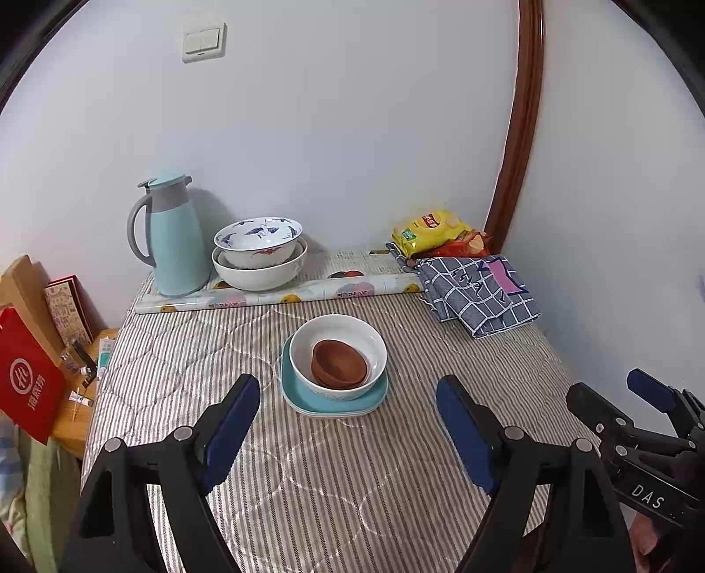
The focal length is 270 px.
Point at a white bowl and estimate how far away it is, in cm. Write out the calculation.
Location: (310, 338)
Edge pixels: (300, 326), (373, 383)
Span in the image = sqrt((373 - 300)**2 + (383 - 326)**2) = 93 px
Actual span ~ 12.1 cm
Depth = focal length * actual span / span in the image = 270 * 12.1 / 93 = 35.1 cm
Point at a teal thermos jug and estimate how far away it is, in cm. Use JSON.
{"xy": [174, 234], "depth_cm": 41.4}
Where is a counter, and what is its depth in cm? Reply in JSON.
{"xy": [185, 366], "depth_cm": 36.9}
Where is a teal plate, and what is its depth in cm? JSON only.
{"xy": [335, 403], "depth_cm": 34.0}
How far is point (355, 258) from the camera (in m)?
0.650
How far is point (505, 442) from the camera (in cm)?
6.8
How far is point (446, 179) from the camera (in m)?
0.629
